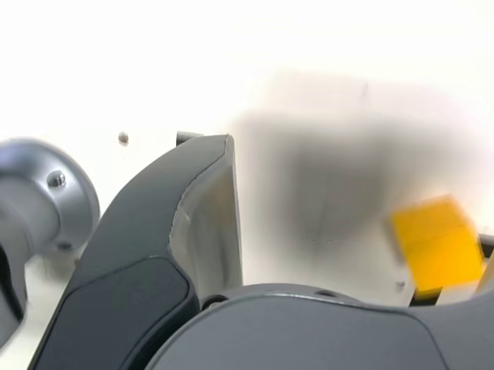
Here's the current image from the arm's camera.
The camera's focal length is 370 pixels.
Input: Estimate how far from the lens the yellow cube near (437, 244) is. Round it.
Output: 9 inches.
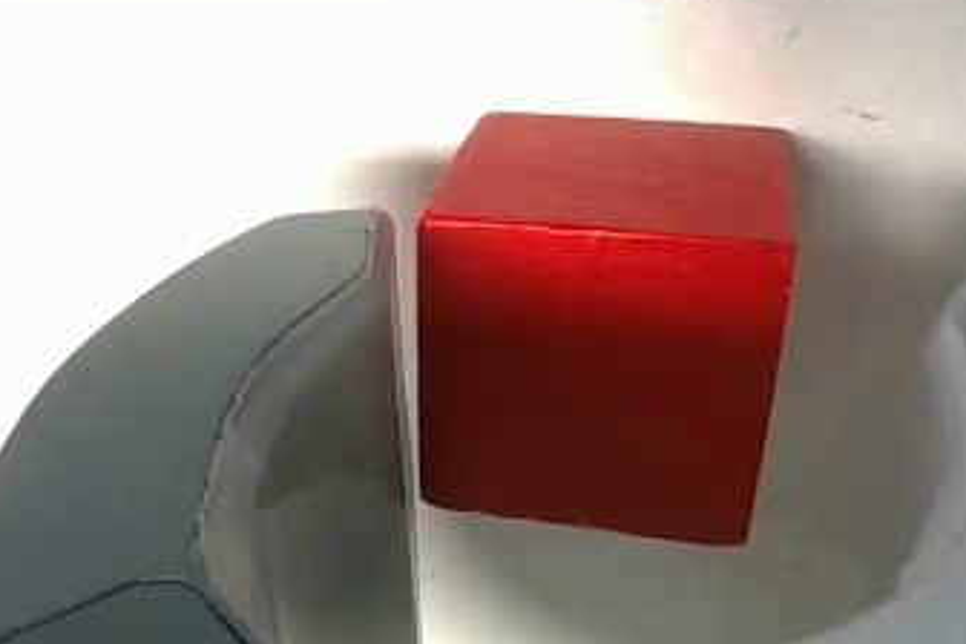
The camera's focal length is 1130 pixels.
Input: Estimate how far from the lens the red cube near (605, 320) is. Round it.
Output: 5 inches.
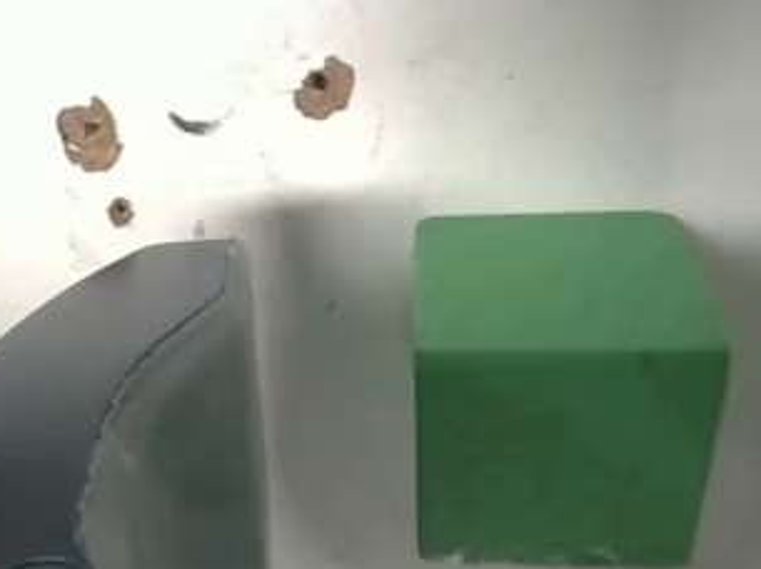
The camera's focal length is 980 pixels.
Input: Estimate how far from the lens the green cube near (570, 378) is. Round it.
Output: 5 inches.
